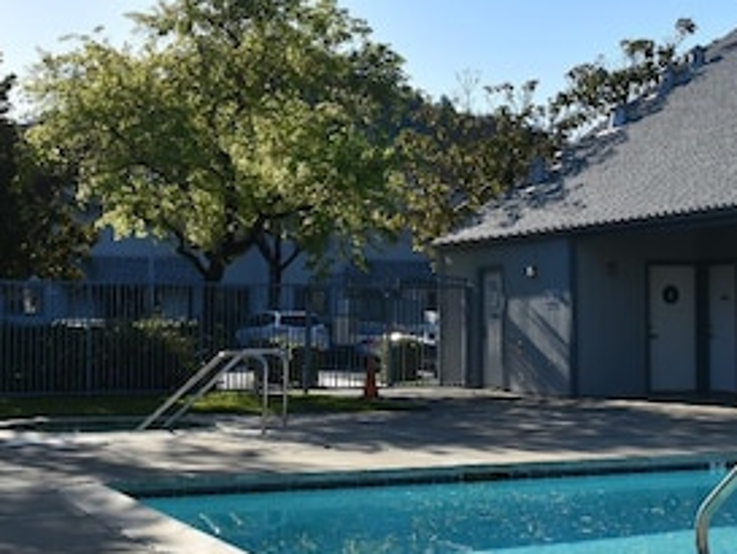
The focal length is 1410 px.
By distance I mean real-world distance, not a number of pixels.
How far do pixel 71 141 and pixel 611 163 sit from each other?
32.6ft

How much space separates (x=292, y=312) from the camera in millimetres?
25819

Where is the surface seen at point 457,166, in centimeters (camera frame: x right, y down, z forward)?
(225, -280, 3563)

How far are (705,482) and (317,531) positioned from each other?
423 centimetres

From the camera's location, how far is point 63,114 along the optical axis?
86.7 ft

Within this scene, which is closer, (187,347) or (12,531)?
(12,531)

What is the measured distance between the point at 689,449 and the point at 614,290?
9.49 m

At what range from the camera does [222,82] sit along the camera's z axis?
88.9 ft

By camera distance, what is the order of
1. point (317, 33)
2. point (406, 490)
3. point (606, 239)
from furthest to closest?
1. point (317, 33)
2. point (606, 239)
3. point (406, 490)

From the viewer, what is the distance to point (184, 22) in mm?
27641

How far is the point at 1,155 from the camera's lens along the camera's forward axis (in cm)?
2723

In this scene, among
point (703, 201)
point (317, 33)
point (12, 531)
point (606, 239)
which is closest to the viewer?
point (12, 531)

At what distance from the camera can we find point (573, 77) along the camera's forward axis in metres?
35.9

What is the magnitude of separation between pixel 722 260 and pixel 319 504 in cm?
1307

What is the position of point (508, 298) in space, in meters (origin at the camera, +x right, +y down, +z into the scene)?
(2.56, 0.39, 25.71)

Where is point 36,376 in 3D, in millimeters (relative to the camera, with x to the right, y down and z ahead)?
(-5433, 1639, 24074)

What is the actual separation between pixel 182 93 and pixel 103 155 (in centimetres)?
184

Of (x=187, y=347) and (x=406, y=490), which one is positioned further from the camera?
(x=187, y=347)

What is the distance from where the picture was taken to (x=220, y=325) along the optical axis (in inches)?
980

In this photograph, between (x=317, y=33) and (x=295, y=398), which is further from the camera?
(x=317, y=33)

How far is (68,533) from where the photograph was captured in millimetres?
9285

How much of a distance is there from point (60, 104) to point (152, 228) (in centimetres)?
282

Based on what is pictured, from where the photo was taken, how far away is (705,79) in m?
26.8
